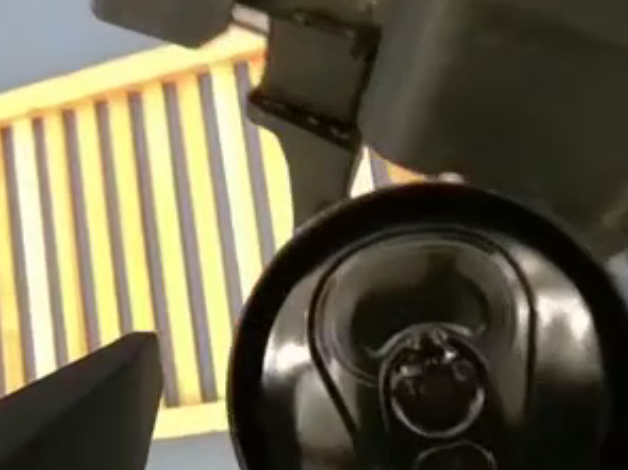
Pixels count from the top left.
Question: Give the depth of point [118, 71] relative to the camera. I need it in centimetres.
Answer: approximately 47.4 cm

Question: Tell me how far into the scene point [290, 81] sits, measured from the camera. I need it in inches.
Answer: approximately 6.6 in

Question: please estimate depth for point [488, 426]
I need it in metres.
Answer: approximately 0.090 m

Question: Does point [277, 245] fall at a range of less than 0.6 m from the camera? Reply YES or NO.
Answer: YES

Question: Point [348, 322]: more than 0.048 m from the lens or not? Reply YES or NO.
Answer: YES

